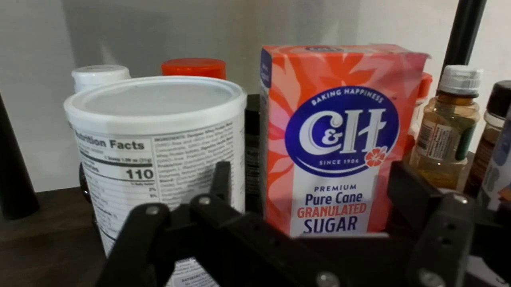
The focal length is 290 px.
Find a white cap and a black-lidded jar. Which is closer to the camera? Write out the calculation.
White cap: pixel (460, 81), depth ≈ 24.5 cm
Black-lidded jar: pixel (499, 102), depth ≈ 21.6 cm
Compare the depths: 21.6 < 24.5
Closer to the camera: black-lidded jar
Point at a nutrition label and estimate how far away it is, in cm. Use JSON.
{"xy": [144, 168], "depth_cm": 14.5}
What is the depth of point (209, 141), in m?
0.146
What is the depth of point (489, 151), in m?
0.229
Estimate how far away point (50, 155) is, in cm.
42.3
